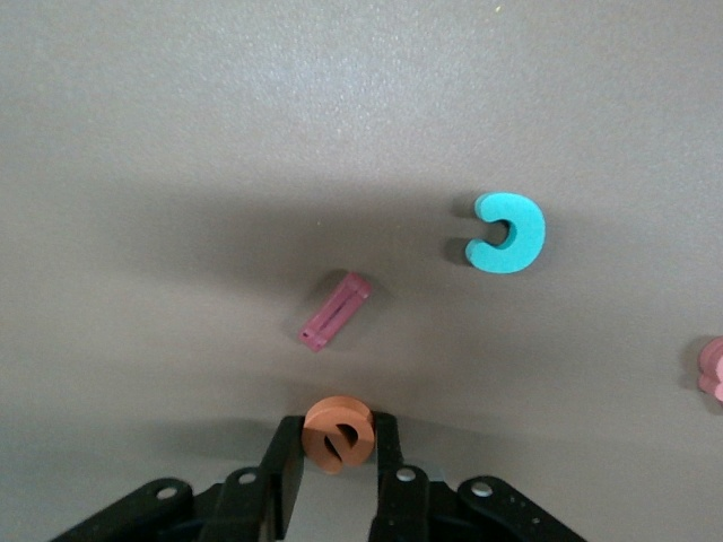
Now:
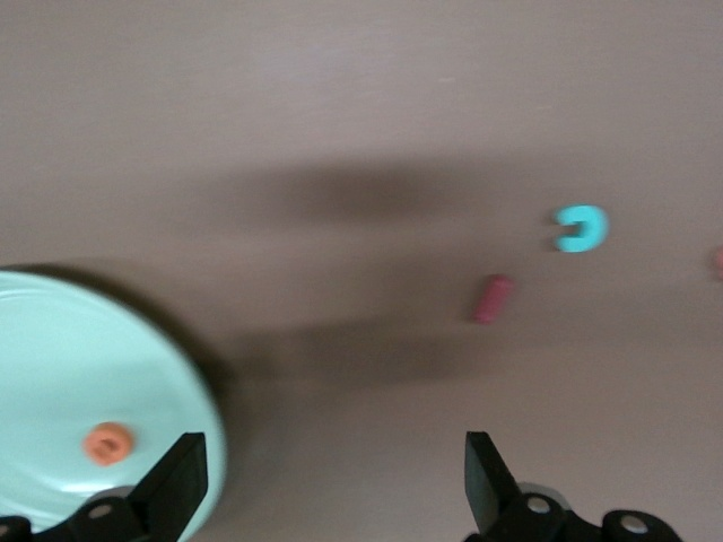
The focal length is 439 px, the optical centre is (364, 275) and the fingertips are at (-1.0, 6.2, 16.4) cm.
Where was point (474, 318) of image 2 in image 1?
[298, 333]
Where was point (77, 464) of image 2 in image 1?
out of view
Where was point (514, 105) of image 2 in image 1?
out of view
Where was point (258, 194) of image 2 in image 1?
out of view
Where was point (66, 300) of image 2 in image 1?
out of view
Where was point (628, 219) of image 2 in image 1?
[579, 235]
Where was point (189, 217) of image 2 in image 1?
out of view
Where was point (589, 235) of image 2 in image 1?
[511, 247]
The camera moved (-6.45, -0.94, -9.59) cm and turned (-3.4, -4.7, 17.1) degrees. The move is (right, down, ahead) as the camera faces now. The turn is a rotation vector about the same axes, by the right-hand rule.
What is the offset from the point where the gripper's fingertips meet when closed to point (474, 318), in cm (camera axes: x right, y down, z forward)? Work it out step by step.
Match in image 1: (298, 333)
Lens distortion: small
Without the rotation = (298, 333) rotated by (3.4, 4.7, -17.1) degrees = (350, 318)
Disparity in x = 350 − 474 = -124 px
Pixels from centre = 350 − 364 = -14 px
Depth = (focal length × move right − pixels from centre × move ahead) ÷ disparity = (439 × (-6.45) − (-14) × (-9.59)) ÷ (-124) = (-2831.55 − 134.26) ÷ (-124) = -2965.81 ÷ (-124) = 23.9 cm
Right of the camera = (x − centre x) × depth ÷ focal length = (474 − 364) × 23.9 ÷ 439 = 6.0 cm
Down from the camera = (y − centre y) × depth ÷ focal length = (318 − 275) × 23.9 ÷ 439 = 2.3 cm
From the fingertips = (right, down, depth) − fingertips = (6.0, 2.3, 23.9) − (-1.0, 6.2, 16.4) = (7.0, -3.9, 7.5) cm
Is that point where the fingertips would close? no
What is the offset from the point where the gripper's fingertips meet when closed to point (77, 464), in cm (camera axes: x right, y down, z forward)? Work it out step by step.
Match in image 1: out of view, so can't triangulate
Depth by eye ≈ 26.1 cm
Right of the camera ≈ -17.3 cm
Down from the camera ≈ 11.4 cm
From the fingertips = (right, down, depth) − fingertips = (-17.3, 11.4, 26.1) − (-1.0, 6.2, 16.4) = (-16.3, 5.2, 9.7) cm
Is that point where the fingertips would close? no
